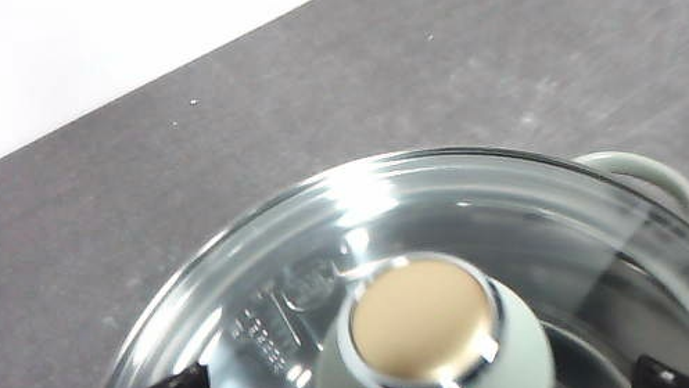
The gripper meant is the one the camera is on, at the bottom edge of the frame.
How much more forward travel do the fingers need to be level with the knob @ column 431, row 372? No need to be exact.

3 cm along the approach axis.

